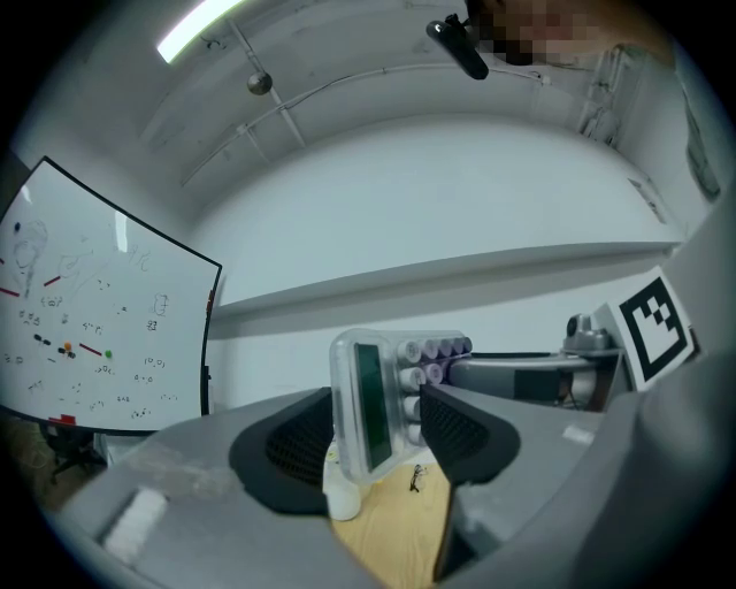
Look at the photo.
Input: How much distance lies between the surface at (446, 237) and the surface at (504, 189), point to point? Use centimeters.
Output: 44.2 centimeters
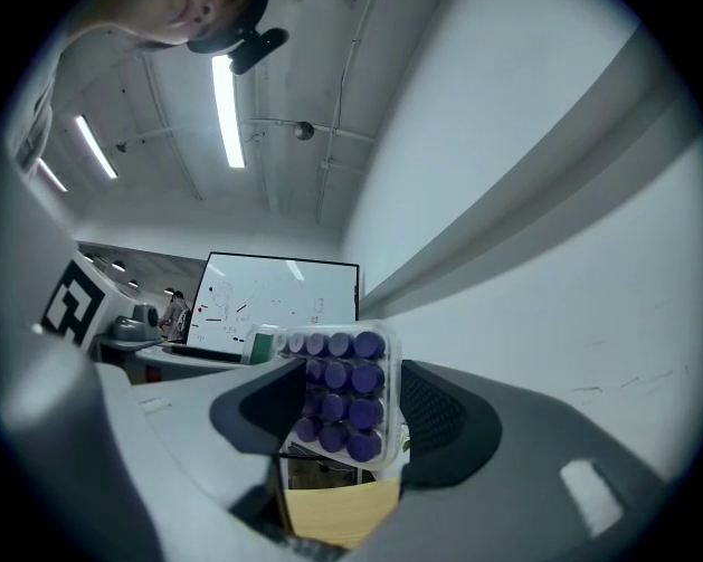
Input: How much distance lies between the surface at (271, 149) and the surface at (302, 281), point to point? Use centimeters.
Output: 172.2 centimeters
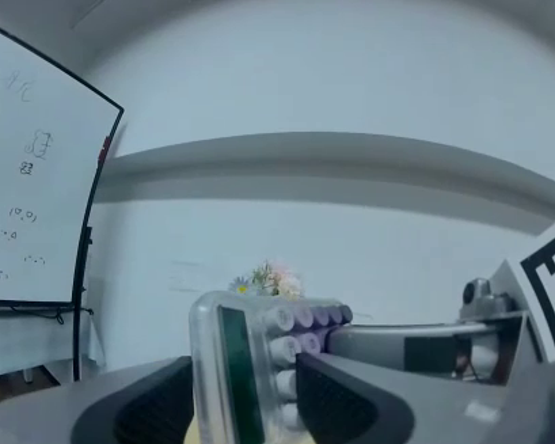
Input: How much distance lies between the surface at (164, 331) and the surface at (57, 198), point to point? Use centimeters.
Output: 63.5 centimeters
